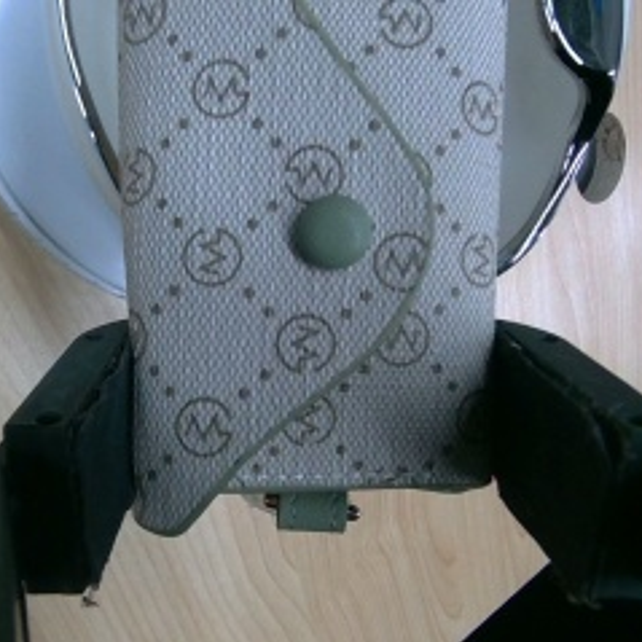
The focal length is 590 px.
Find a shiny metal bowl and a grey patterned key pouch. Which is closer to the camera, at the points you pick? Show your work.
Shiny metal bowl: at (28, 202), depth ≈ 16.7 cm
Grey patterned key pouch: at (312, 256), depth ≈ 8.0 cm
Comparison: 8.0 < 16.7
Closer: grey patterned key pouch
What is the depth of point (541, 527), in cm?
7.8
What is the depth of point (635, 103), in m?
0.332
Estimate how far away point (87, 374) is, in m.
0.076
